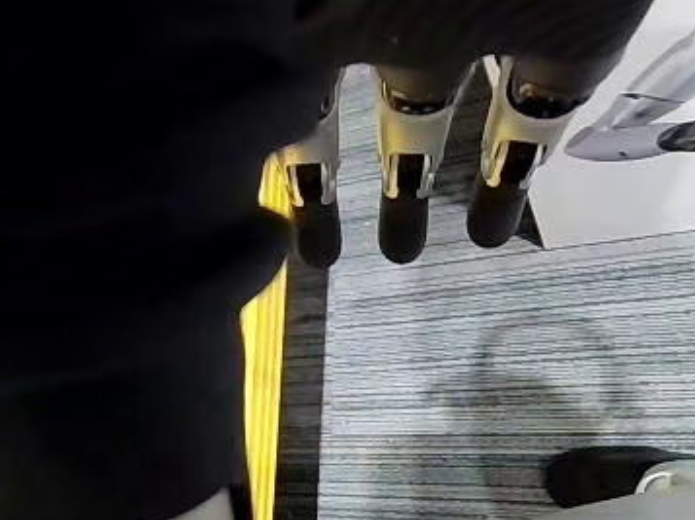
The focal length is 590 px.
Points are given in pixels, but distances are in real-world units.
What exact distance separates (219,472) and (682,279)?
0.542 m

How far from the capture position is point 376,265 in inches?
25.51

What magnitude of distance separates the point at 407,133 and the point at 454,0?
0.260 feet

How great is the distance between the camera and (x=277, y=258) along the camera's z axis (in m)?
0.061

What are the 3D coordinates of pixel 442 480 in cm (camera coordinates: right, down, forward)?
(9.3, 21.7, 54.7)

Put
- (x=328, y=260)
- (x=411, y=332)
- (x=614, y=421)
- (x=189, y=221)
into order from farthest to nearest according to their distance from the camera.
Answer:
(x=411, y=332), (x=614, y=421), (x=328, y=260), (x=189, y=221)

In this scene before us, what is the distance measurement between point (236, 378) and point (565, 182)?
0.446m

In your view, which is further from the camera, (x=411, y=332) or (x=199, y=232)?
(x=411, y=332)

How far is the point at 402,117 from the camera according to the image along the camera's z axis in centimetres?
14.2

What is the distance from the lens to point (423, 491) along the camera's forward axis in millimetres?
553

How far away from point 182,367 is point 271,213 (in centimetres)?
1.8

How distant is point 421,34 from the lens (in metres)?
0.072

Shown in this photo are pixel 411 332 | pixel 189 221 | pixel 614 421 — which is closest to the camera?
pixel 189 221

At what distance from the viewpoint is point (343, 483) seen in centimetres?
59.3

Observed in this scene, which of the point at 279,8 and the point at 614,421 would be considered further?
the point at 614,421

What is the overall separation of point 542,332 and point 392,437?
0.184 m

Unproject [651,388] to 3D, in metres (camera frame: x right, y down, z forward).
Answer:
(0.264, 0.112, 0.490)

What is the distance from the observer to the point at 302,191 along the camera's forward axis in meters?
0.157

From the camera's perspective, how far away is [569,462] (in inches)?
19.76

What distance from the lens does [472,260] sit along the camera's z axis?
59.9 cm

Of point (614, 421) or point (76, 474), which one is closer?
point (76, 474)

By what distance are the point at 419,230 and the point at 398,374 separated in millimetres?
440

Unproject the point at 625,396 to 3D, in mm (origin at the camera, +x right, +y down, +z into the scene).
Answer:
(246, 120, 498)
